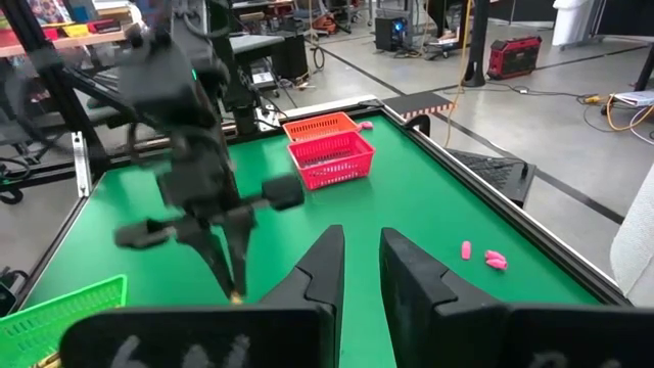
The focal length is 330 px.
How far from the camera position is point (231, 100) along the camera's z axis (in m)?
0.82

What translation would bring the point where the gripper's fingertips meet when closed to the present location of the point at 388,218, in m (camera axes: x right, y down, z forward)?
(0.085, 0.036, 0.437)

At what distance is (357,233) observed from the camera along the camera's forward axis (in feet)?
1.72

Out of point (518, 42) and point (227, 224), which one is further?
point (518, 42)

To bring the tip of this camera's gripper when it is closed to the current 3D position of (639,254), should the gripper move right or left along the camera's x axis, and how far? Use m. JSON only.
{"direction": "right", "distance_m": 0.277}

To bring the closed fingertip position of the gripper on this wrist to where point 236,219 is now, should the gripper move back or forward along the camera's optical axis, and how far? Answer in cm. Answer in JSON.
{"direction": "forward", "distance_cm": 22.2}

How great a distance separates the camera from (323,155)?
2.346 ft

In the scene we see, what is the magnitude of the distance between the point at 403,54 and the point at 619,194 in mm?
3231

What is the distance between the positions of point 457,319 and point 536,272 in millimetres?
457

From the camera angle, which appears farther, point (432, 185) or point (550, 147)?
point (550, 147)

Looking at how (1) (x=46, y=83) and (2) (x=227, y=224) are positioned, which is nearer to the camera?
(2) (x=227, y=224)

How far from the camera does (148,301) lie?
44.8 cm

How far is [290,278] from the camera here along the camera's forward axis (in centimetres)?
7.1

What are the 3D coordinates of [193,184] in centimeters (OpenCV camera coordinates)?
(-12.1, -0.1, 29.3)

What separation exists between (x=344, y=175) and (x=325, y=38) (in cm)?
525.3

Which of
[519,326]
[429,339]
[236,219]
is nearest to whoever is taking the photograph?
[519,326]

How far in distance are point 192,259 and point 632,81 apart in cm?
411.7

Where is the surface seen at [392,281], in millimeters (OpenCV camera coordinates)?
(16, 24, 84)

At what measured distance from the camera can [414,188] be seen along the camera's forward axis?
23.92 inches

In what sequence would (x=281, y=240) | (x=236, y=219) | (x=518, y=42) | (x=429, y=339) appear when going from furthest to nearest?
(x=518, y=42), (x=281, y=240), (x=236, y=219), (x=429, y=339)

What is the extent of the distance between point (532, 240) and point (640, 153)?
235.6 cm

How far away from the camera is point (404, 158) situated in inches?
27.45

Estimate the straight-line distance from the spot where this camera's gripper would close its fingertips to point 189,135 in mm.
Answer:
244

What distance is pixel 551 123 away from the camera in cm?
253.5

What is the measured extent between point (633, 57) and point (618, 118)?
5.883 feet

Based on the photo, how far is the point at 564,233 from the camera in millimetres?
1586

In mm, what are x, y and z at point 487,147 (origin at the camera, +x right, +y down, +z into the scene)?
(1101, -262, 2313)
